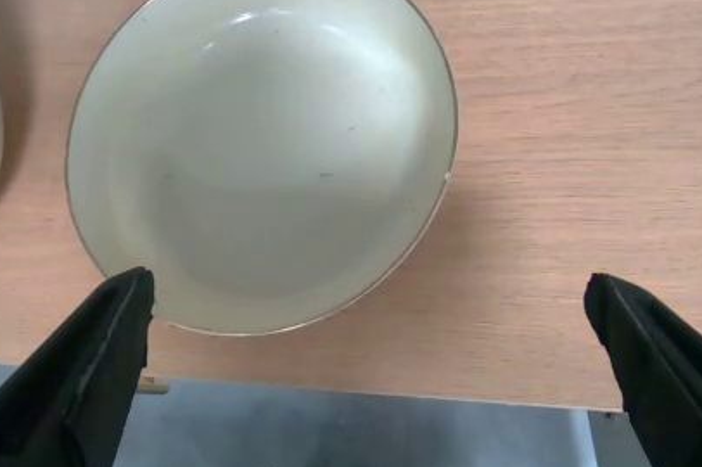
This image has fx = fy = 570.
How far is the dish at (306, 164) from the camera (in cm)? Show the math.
True size ≈ 14.5 cm
Edge pixels: (66, 164), (452, 164)
Apparent size = 452 - 66 = 386 px
Depth = focal length · true size / apparent size = 570 · 14.5 / 386 = 21.4 cm
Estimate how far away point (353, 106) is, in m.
0.230
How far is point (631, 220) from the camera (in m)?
0.200
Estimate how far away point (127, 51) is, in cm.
22.9
